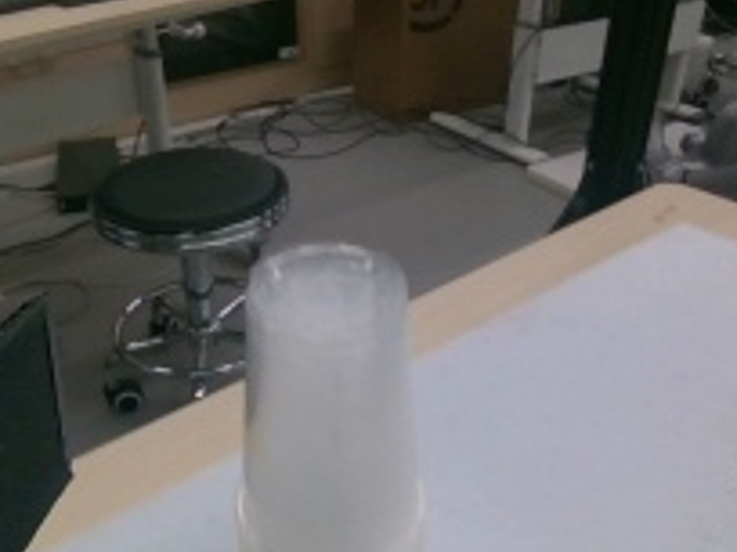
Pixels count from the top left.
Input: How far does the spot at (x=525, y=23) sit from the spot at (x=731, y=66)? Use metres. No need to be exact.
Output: 1.14 metres
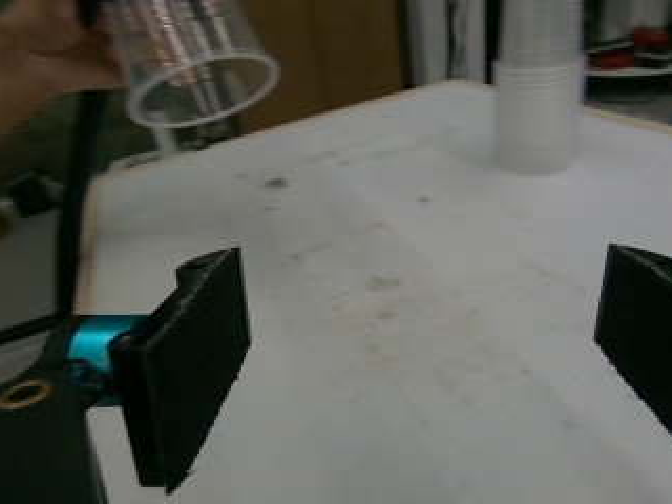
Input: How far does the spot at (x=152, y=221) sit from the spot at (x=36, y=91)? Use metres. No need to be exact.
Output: 0.14 metres
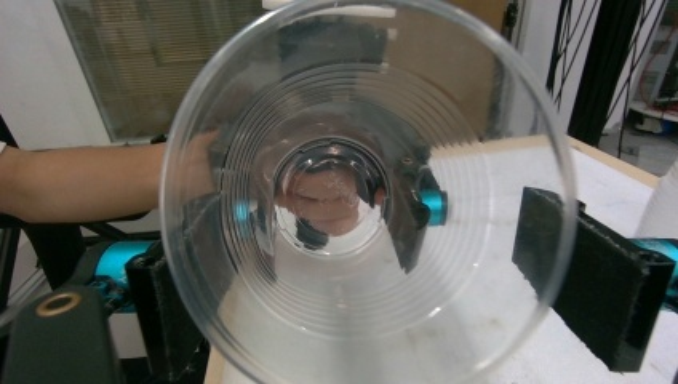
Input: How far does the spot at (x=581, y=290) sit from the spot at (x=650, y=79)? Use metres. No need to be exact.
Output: 2.82 metres
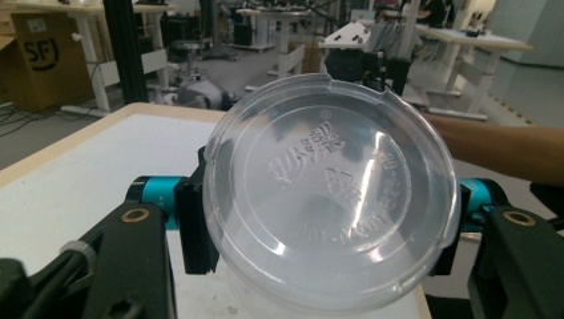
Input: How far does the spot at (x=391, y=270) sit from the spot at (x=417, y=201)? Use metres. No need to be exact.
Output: 0.02 metres
